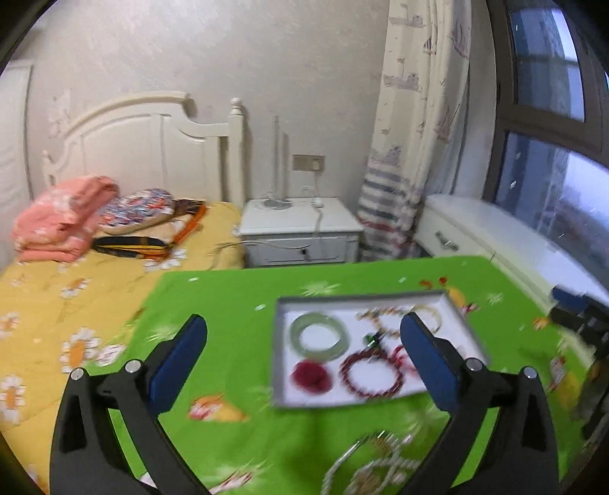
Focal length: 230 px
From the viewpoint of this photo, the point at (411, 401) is 21.9 cm away.
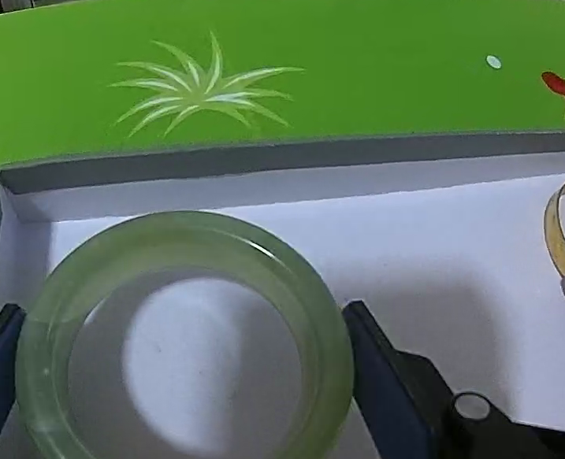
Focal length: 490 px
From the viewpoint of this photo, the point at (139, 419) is 12.6 cm away.
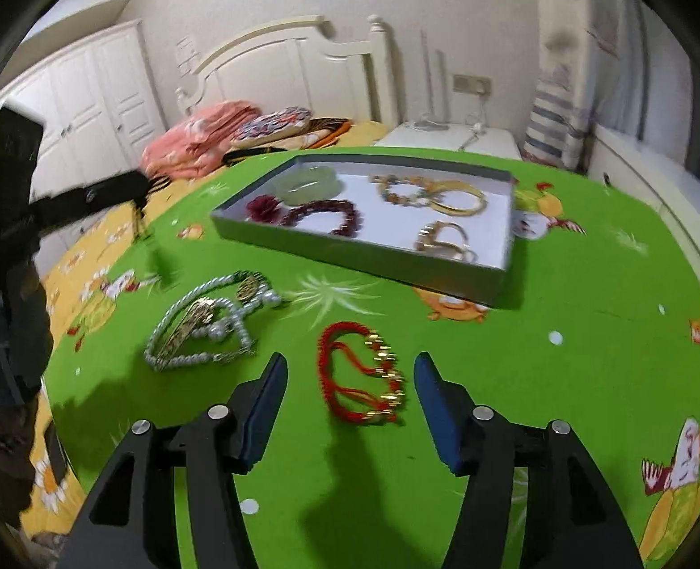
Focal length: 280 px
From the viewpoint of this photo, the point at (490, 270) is 15.0 cm away.
